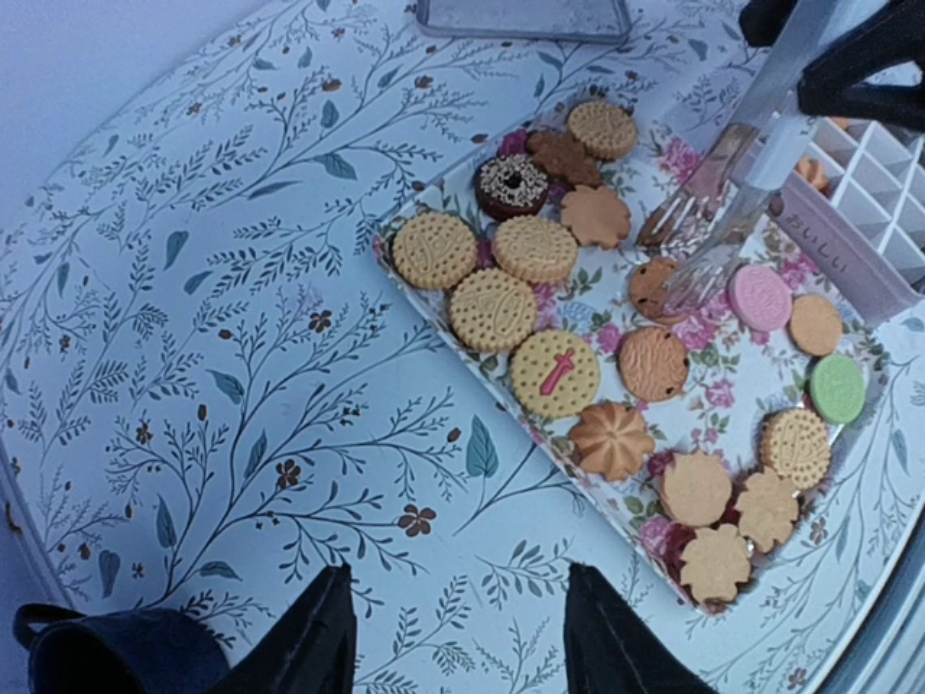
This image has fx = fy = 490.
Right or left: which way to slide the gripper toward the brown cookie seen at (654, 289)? I'd say right.
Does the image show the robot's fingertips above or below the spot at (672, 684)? In the image, the robot's fingertips are above the spot at (672, 684).
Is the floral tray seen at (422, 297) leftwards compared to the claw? Yep.
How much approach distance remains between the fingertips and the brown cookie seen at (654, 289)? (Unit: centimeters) 19.2 cm from the fingertips.
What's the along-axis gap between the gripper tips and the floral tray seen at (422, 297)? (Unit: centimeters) About 20.1 cm along the axis.
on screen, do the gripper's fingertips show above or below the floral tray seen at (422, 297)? The gripper's fingertips appear below the floral tray seen at (422, 297) in the photo.
